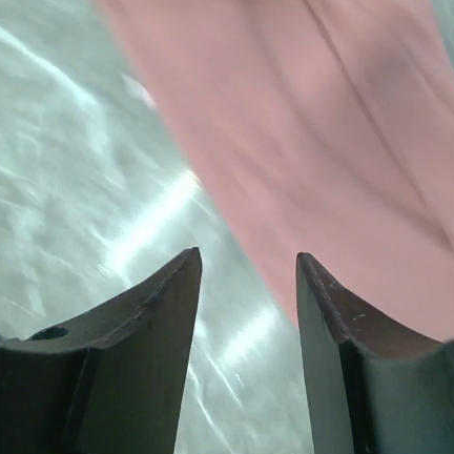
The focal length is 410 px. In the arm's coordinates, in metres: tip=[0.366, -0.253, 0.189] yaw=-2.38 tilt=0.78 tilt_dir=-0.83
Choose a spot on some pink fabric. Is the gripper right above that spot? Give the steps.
Pink fabric: pixel (298, 75)
Going straight down, the gripper lands at: (252, 212)
Error right in the picture ≈ 0.034 m
Error up in the picture ≈ 0.103 m
Picture right, in the arm's axes = (cos(yaw), sin(yaw)) = (cos(-2.38), sin(-2.38)) = (-0.724, -0.690)
Picture up, in the arm's axes = (-sin(yaw), cos(yaw)) = (0.690, -0.724)
Move = error right · picture right + error up · picture up = 0.034 · (-0.724, -0.690) + 0.103 · (0.690, -0.724) = (0.046, -0.098) m
Goal = tip + move = (0.366, -0.253) + (0.046, -0.098) = (0.412, -0.351) m
Distance to move = √(0.046² + (-0.098)²) = 0.108 m
Lined up (within 0.02 m)? 0.108 ≥ 0.02, so no
